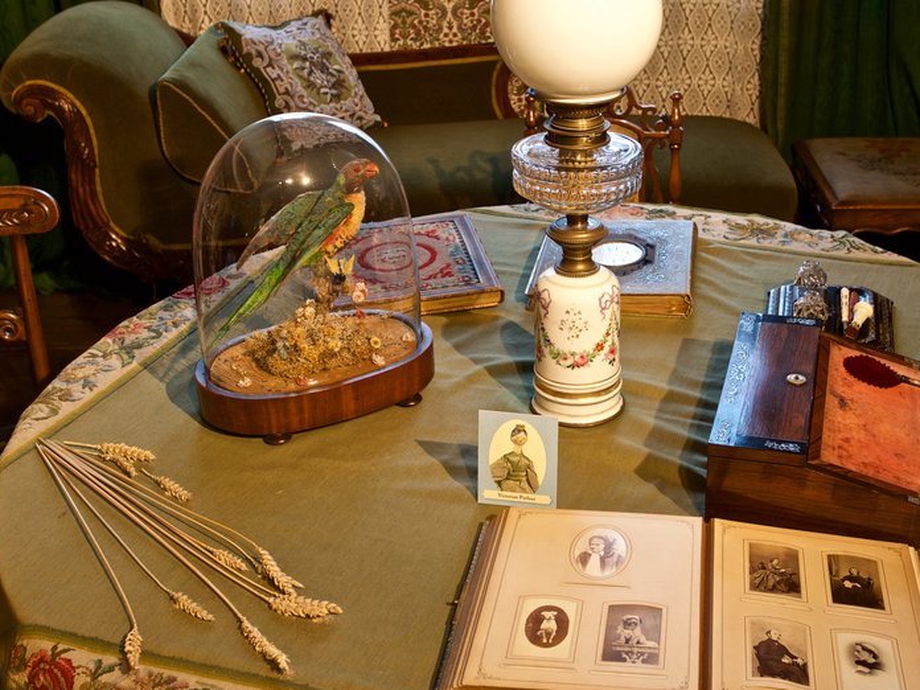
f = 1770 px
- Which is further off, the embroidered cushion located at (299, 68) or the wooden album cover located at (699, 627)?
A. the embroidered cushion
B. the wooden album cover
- A
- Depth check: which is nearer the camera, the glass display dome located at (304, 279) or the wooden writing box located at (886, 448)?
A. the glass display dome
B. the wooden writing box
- B
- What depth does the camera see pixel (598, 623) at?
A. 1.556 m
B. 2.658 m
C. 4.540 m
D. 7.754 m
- A
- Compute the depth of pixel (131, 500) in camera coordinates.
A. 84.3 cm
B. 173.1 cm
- B
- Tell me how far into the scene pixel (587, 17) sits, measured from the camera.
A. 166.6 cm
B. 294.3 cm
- A
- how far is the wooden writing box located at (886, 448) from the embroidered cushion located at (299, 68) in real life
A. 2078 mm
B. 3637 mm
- A
